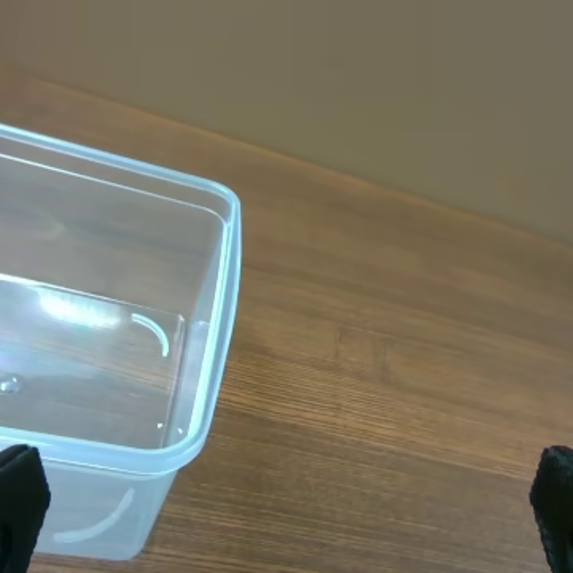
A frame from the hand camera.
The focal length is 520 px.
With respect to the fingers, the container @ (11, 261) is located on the left.
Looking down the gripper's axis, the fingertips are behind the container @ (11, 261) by 22.6 centimetres.
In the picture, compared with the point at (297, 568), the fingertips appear higher.
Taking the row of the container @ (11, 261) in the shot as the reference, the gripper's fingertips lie below it.
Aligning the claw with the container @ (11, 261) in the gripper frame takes 17.8 centimetres left and 5.5 centimetres down.
